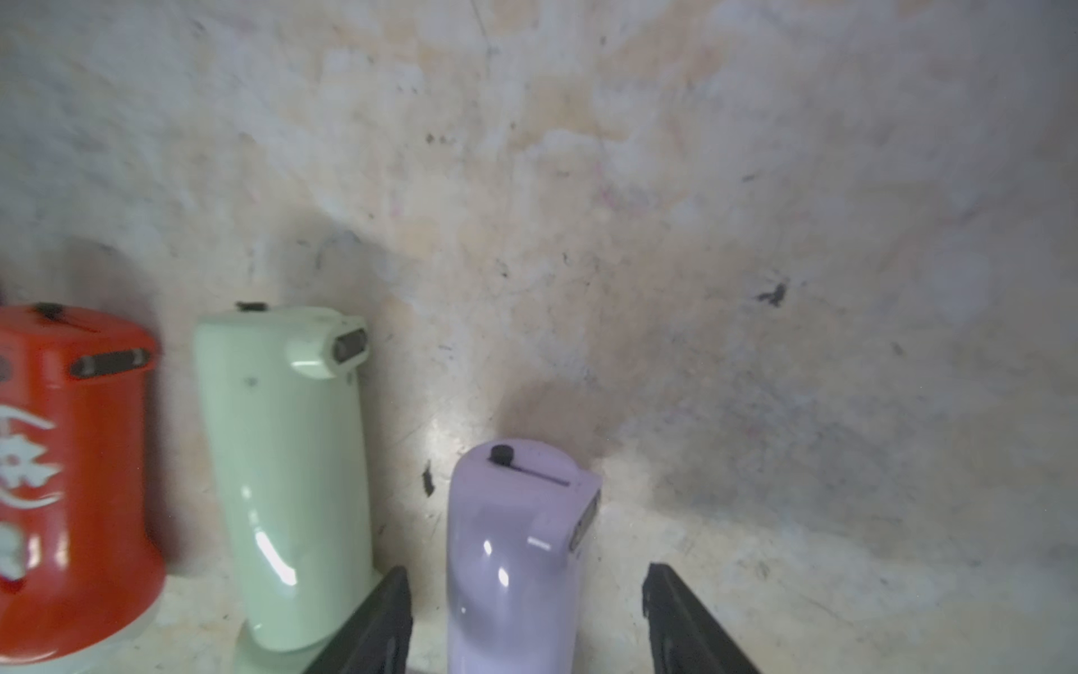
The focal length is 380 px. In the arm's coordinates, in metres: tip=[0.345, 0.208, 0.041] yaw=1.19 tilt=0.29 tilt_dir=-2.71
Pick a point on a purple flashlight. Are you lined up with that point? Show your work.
Purple flashlight: pixel (512, 554)
Where the gripper would land: (534, 574)
Offset right in the picture ≈ -0.003 m
Offset up in the picture ≈ 0.013 m
Picture right, in the arm's axes = (cos(yaw), sin(yaw)) = (cos(1.19), sin(1.19)) = (0.372, 0.928)
Picture up, in the arm's axes = (-sin(yaw), cos(yaw)) = (-0.928, 0.372)
Move = offset right · picture right + offset up · picture up = -0.003 · (0.372, 0.928) + 0.013 · (-0.928, 0.372) = (-0.013, 0.002) m
Target = tip + move = (0.345, 0.208) + (-0.013, 0.002) = (0.332, 0.210) m
Distance to move = √((-0.013)² + 0.002²) = 0.013 m
Lined up (within 0.02 m)? 0.013 < 0.02, so yes
